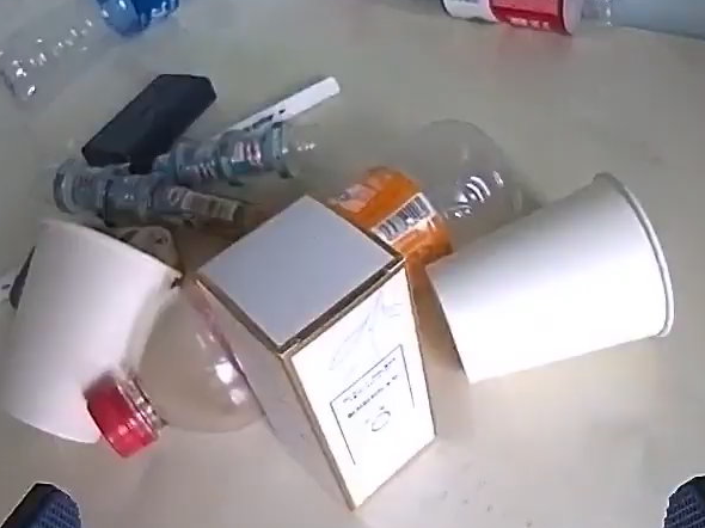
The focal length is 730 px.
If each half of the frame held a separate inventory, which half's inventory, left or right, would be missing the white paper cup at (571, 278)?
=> left
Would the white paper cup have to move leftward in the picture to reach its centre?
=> yes
